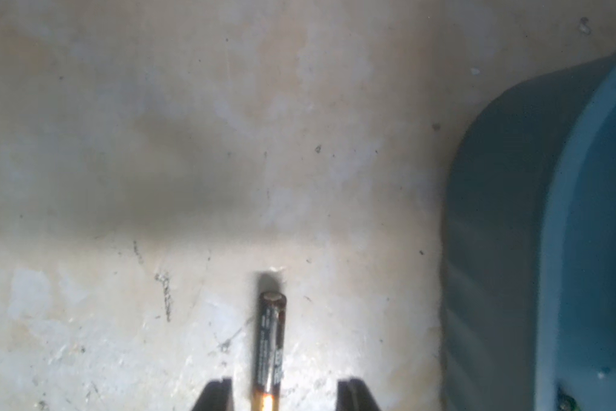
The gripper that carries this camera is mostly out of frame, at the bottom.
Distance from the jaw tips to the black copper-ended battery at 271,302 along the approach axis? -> 42 millimeters in the pointing direction.
